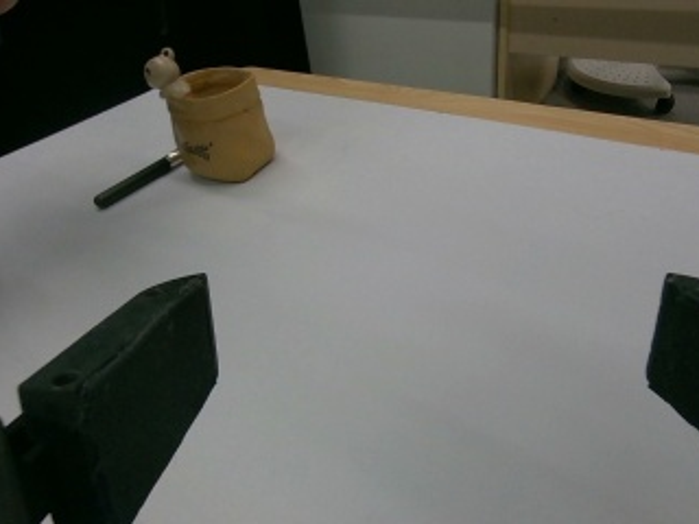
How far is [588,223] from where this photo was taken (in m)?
0.306

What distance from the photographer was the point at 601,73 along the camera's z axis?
1.652 metres

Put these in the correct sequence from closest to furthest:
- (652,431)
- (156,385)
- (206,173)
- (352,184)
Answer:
1. (156,385)
2. (652,431)
3. (352,184)
4. (206,173)

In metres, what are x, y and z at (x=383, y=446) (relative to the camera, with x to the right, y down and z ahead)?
(0.016, 0.083, 0.213)

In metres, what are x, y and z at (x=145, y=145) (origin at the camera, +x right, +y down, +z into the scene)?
(-0.213, -0.123, 0.515)

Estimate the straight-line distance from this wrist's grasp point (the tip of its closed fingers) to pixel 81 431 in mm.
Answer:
73

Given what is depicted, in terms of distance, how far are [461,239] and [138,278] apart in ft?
0.732

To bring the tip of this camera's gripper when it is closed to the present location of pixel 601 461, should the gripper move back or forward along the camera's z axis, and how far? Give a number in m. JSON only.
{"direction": "forward", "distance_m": 0.078}

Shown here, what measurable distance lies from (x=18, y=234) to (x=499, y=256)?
0.384 metres

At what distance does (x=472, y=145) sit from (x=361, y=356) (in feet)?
0.793

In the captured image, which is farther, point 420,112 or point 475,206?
point 420,112

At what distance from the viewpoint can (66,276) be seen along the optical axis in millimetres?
354

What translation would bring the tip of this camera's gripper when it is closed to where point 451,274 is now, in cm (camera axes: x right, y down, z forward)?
(4.5, 0.1, 17.9)

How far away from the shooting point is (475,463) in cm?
19.9

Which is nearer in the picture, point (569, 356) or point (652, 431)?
point (652, 431)

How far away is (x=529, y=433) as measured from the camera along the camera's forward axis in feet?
0.670

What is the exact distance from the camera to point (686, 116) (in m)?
1.560

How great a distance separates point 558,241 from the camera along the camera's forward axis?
0.974 ft

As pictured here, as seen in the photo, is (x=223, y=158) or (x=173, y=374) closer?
(x=173, y=374)

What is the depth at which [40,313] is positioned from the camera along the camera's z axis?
327mm

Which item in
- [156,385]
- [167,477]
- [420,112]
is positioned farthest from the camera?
[420,112]

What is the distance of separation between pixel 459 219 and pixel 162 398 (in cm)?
28.3

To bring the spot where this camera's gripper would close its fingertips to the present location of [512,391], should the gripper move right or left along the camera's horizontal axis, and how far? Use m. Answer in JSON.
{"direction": "right", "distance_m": 0.060}

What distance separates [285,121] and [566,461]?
427mm

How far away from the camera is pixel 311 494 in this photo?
0.202 m

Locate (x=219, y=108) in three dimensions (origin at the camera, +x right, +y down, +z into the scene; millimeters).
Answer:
(-100, -120, 378)

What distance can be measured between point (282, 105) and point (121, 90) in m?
0.901
